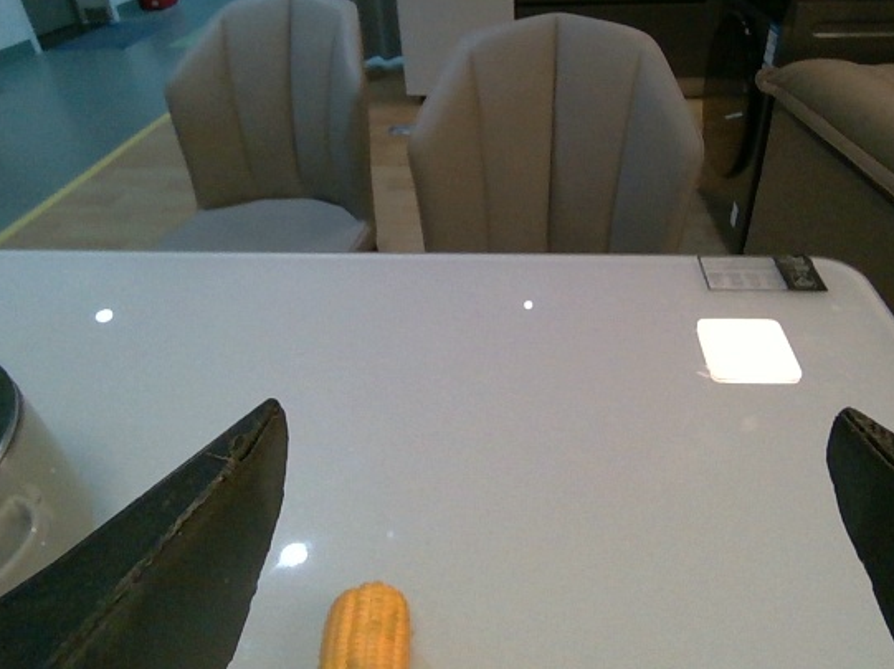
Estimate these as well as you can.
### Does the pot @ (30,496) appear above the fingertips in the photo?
No

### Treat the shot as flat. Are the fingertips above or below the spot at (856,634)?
Above

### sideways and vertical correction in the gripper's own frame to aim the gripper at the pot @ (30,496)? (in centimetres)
Left 28.8 centimetres, then down 23.4 centimetres

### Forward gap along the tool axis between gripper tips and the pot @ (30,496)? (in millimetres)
192 millimetres

